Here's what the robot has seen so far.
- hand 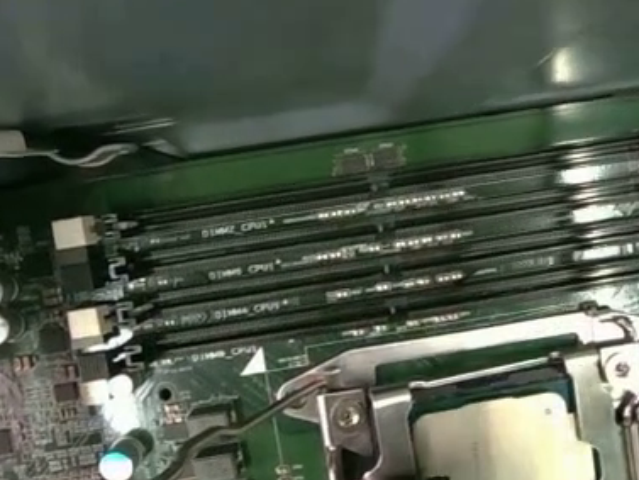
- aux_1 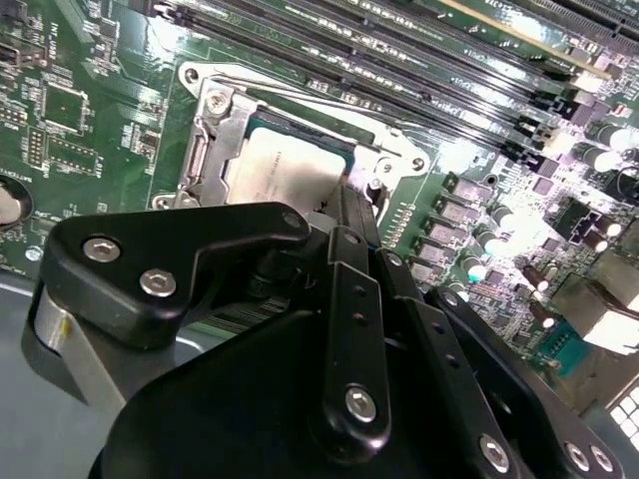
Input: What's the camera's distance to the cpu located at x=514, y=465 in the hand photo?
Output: It's roughly 16.3 cm from the lens.
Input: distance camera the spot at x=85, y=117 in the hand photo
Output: About 12.3 cm.
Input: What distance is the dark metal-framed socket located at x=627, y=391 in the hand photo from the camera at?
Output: Looks like 16.4 cm.
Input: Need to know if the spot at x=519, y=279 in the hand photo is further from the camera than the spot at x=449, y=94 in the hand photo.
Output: yes
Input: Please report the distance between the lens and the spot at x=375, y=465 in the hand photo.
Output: Roughly 16.5 cm.
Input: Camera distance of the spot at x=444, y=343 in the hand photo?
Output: The camera is 16.9 cm from the spot at x=444, y=343 in the hand photo.
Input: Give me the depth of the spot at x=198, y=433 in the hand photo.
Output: It's 17.0 cm away.
